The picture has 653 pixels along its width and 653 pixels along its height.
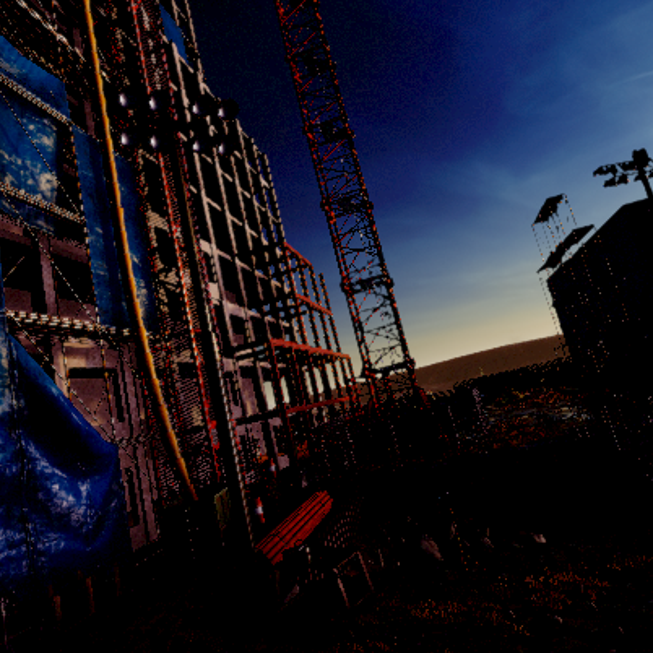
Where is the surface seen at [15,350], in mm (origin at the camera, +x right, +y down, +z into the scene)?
(-8469, 590, 14038)

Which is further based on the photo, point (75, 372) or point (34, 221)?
point (75, 372)

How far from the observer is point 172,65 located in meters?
36.7

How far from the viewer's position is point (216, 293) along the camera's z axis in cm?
3388

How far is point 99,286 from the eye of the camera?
60.9 feet

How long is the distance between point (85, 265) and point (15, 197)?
587 cm

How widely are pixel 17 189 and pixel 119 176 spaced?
6.39 metres

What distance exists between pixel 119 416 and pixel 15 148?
423 inches

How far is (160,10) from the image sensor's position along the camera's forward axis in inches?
1722

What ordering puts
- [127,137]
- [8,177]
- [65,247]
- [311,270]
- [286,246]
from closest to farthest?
[127,137] → [8,177] → [65,247] → [286,246] → [311,270]

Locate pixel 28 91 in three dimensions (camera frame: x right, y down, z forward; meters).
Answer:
(-10.20, -8.02, 17.12)

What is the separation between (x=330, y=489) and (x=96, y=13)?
24.9 m

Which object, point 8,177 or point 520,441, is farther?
point 520,441

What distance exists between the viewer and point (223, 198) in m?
39.3

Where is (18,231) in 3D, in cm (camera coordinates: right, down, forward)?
(-1422, -443, 2350)

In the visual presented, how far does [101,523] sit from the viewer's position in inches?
619

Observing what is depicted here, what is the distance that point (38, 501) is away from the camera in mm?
13875

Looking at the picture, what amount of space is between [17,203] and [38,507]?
9266mm

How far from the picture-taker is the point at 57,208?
18322mm

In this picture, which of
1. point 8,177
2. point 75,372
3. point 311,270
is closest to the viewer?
point 8,177

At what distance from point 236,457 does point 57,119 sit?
14959mm

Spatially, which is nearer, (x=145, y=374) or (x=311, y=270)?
(x=145, y=374)

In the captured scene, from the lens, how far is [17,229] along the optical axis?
2343cm
